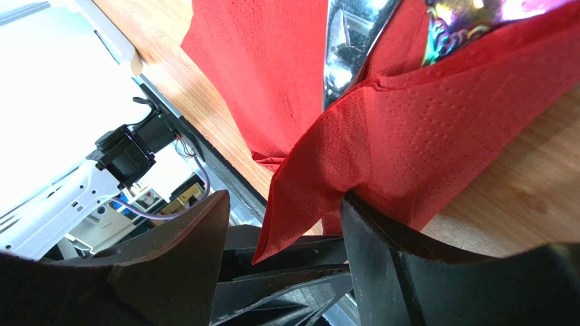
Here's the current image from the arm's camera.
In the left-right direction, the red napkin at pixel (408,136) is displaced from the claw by 3.4 centimeters to the right.
